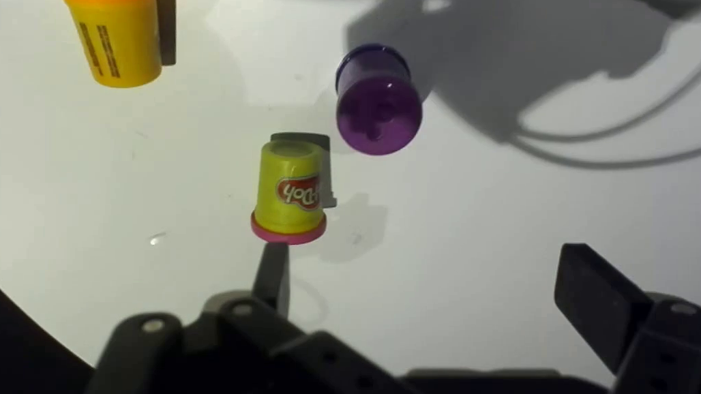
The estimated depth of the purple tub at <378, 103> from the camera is 25.3 centimetres.
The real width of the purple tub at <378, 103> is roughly 4.3 centimetres.
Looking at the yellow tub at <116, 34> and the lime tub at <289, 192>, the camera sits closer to the yellow tub.
